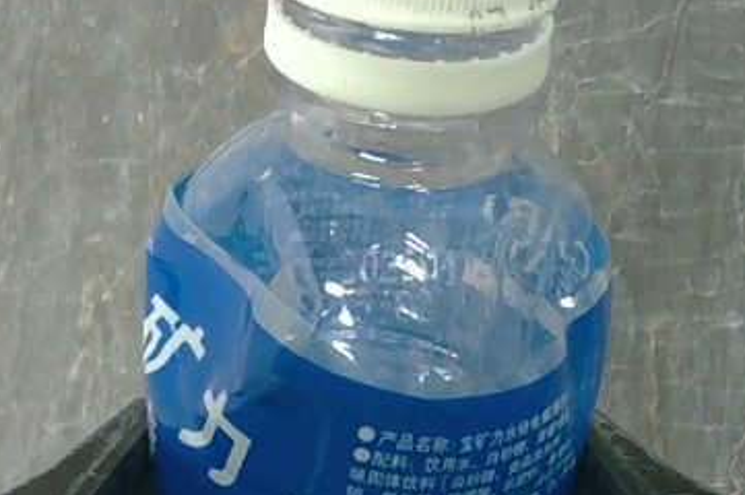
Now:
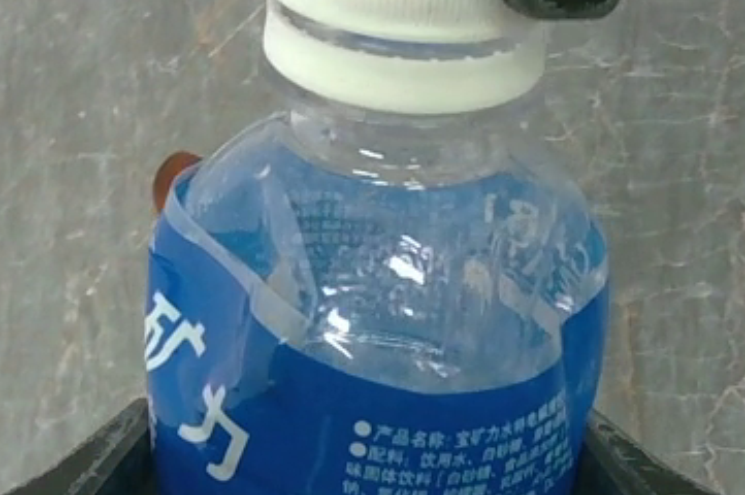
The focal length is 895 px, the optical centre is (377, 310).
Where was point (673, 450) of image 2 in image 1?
[697, 481]
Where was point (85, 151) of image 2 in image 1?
[107, 156]
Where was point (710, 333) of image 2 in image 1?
[739, 364]
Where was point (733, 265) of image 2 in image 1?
out of view
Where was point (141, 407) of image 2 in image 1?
on the gripper
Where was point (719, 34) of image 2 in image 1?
out of view
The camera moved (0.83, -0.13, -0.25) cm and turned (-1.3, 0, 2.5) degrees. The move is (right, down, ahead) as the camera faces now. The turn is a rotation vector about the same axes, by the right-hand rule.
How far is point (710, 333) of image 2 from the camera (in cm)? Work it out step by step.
Match in image 1: (739, 364)
Lens distortion: small
Without the rotation = (739, 364) rotated by (1.3, 0, -2.5) degrees = (740, 328)
Disparity in x = 740 - 710 = 30 px
Pixels from centre = 740 - 377 = 363 px
Depth = (focal length · move right - pixels from centre · move ahead) / disparity = (895 · 0.83 - 363 · (-0.25)) / 30 = (742.85 - (-90.75)) / 30 = 833.6 / 30 = 27.8 cm
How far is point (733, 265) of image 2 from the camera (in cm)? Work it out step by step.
Match in image 1: out of view, so can't triangulate
Depth by eye ≈ 26.8 cm
